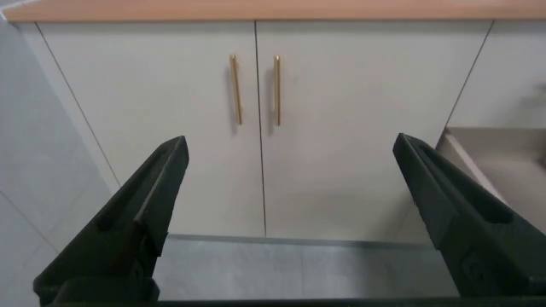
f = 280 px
Pixel (513, 120) sits 60 cm from the camera.
Of pixel (281, 291) and pixel (179, 78), the lower depth value goes to pixel (179, 78).
The direct distance between pixel (513, 120) and pixel (179, 78) works out to 72 cm.
A string stretched from pixel (32, 170) to pixel (372, 292) would measure 96 cm.
Pixel (372, 292) has a depth from the camera of 89 cm.
Along the camera's viewing axis, pixel (385, 89) is 56 cm out.
Pixel (32, 170) appears at a camera distance of 55 cm.
